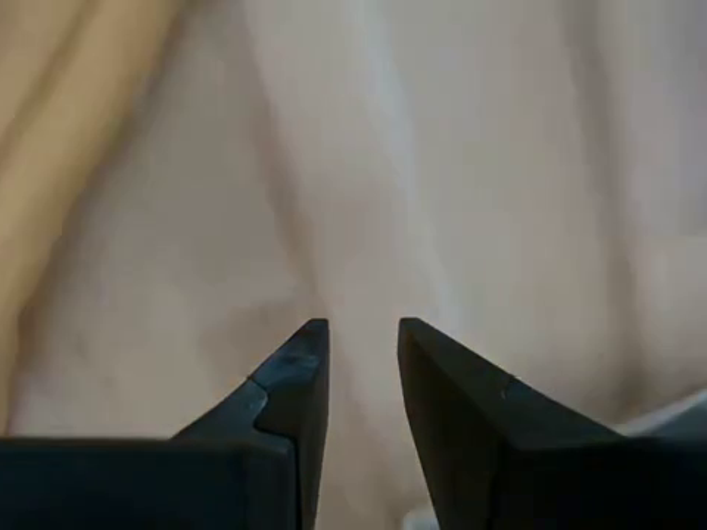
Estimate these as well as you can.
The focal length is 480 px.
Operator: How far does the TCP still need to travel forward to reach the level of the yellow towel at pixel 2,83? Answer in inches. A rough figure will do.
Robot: 2
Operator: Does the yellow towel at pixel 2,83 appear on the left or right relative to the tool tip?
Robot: left
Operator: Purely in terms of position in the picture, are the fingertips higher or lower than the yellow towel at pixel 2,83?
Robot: lower
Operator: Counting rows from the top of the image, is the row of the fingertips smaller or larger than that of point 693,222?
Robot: larger
